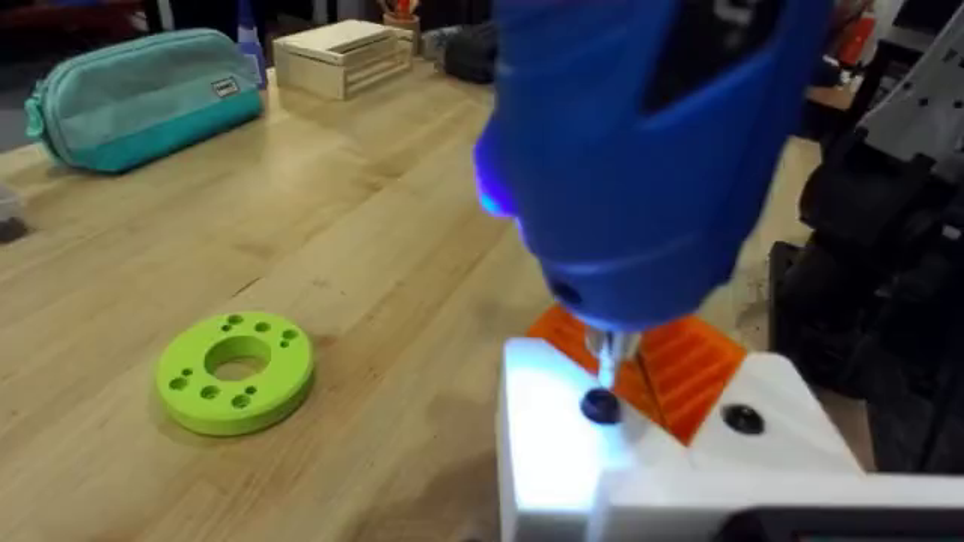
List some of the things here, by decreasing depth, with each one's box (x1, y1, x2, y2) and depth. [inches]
1. wooden box: [273, 20, 413, 99]; 27.9 in
2. purple bottle: [238, 0, 267, 90]; 27.4 in
3. teal pencil case: [26, 29, 262, 173]; 20.4 in
4. lime green plastic ring: [155, 312, 313, 435]; 12.4 in
5. black screw: [721, 403, 765, 435]; 3.5 in
6. black screw: [580, 388, 621, 425]; 3.5 in
7. blue electric screwdriver: [476, 0, 831, 387]; 2.9 in

